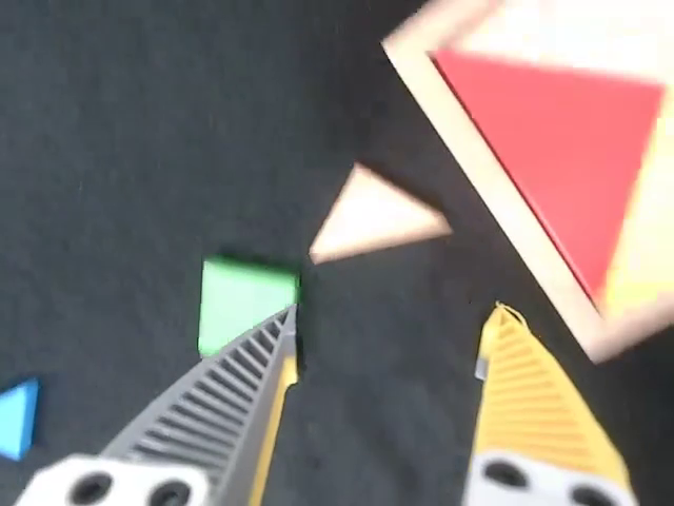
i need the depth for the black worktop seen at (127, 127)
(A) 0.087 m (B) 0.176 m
(B) 0.176 m
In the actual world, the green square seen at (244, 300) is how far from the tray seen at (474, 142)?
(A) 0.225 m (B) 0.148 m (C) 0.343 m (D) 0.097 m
(D) 0.097 m
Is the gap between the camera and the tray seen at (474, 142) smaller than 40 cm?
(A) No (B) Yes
(B) Yes
